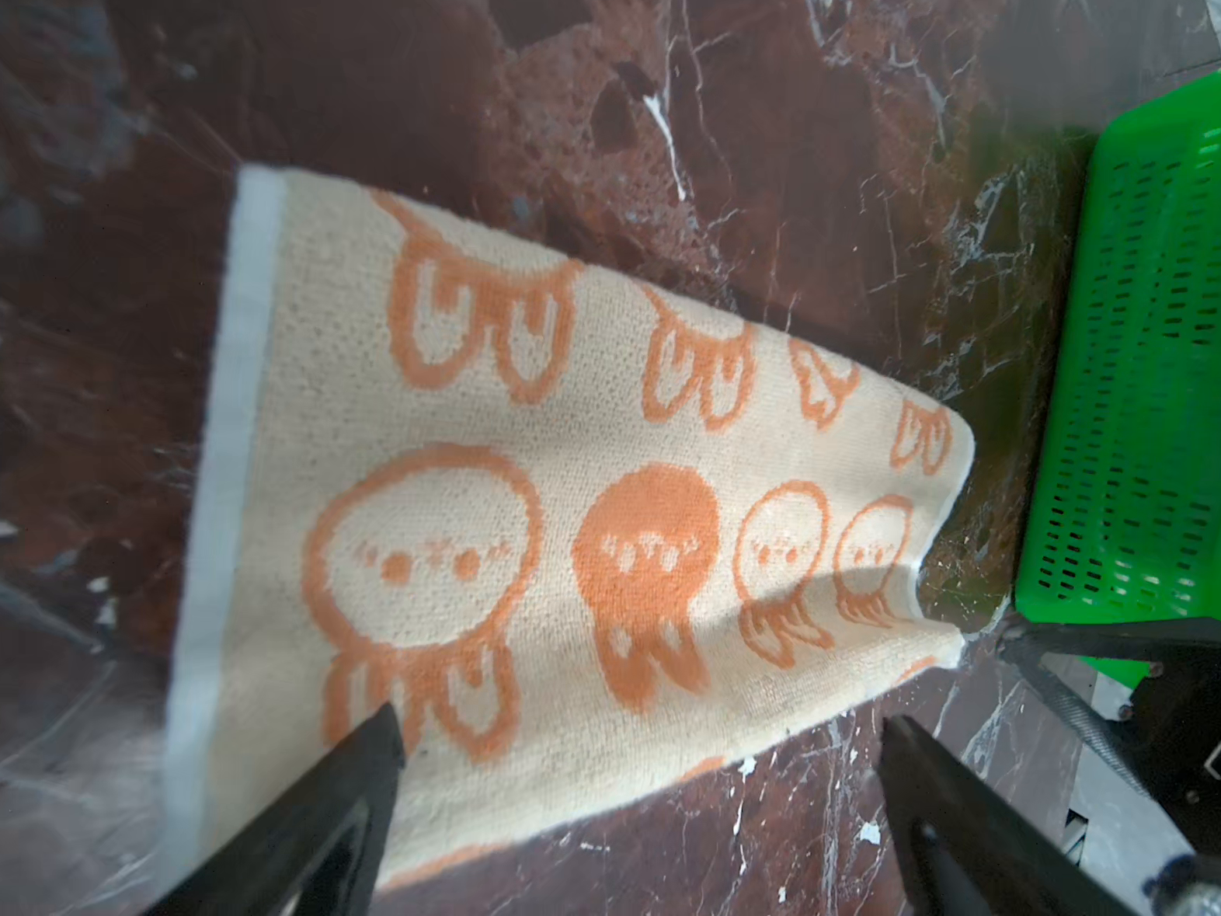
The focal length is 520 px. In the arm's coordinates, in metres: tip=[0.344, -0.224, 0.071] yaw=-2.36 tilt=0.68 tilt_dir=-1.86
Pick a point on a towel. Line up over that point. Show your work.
Towel: at (570, 516)
Where the gripper would land: (533, 648)
Gap right in the picture ≈ 0.011 m
Gap up in the picture ≈ 0.028 m
Picture right, in the arm's axes = (cos(yaw), sin(yaw)) = (cos(-2.36), sin(-2.36)) = (-0.710, -0.704)
Picture up, in the arm's axes = (-sin(yaw), cos(yaw)) = (0.704, -0.710)
Move = gap right × picture right + gap up × picture up = 0.011 × (-0.710, -0.704) + 0.028 × (0.704, -0.710) = (0.012, -0.028) m
New position = tip + move = (0.344, -0.224) + (0.012, -0.028) = (0.356, -0.252) m
Length of the move = √(0.012² + (-0.028)²) = 0.030 m
Lined up before moving (within 0.02 m)? 0.030 ≥ 0.02, so no
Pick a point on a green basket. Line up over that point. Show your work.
Green basket: at (1212, 169)
Where the gripper would land: (533, 648)
Gap right in the picture ≈ 0.350 m
Gap up in the picture ≈ 0.151 m
Picture right, in the arm's axes = (cos(yaw), sin(yaw)) = (cos(-2.36), sin(-2.36)) = (-0.710, -0.704)
Picture up, in the arm's axes = (-sin(yaw), cos(yaw)) = (0.704, -0.710)
Move = gap right × picture right + gap up × picture up = 0.350 × (-0.710, -0.704) + 0.151 × (0.704, -0.710) = (-0.142, -0.354) m
New position = tip + move = (0.344, -0.224) + (-0.142, -0.354) = (0.202, -0.578) m
Length of the move = √((-0.142)² + (-0.354)²) = 0.381 m
Lined up before moving (within 0.02 m)? 0.381 ≥ 0.02, so no
